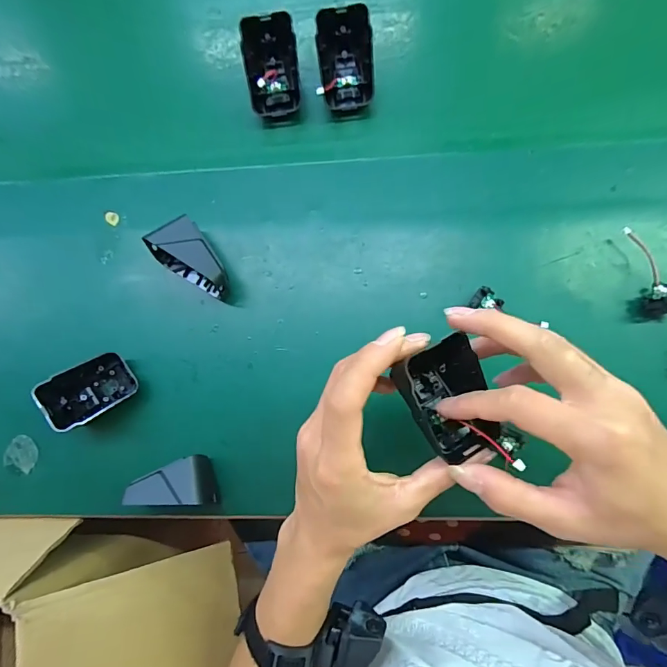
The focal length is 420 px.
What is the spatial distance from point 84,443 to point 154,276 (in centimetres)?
15.6

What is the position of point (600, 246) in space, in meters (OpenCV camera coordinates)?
(0.215, -0.067, 0.357)

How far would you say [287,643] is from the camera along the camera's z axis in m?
0.26

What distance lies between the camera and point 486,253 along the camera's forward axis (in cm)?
36.1

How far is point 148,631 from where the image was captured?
1.067ft

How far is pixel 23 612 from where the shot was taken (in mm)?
266

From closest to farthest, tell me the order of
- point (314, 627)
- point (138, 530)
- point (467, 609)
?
1. point (314, 627)
2. point (467, 609)
3. point (138, 530)

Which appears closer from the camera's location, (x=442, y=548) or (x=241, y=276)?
(x=241, y=276)

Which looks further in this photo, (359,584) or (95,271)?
(359,584)

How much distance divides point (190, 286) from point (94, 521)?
0.23 m

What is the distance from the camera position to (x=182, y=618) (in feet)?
1.13

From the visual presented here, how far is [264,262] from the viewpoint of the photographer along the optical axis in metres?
0.36

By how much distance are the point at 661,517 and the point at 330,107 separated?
372mm

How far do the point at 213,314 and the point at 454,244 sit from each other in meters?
0.21

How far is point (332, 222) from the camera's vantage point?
1.205ft

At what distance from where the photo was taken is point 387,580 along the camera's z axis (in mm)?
424

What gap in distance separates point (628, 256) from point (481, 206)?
0.397ft

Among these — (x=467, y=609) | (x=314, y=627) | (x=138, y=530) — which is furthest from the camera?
(x=138, y=530)

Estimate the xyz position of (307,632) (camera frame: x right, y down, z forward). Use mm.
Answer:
(-18, 205, 266)

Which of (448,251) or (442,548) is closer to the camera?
(448,251)

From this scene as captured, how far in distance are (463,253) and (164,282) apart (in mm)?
253

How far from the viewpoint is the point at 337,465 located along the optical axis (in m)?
0.21

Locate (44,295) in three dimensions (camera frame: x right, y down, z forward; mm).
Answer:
(-260, -32, 382)
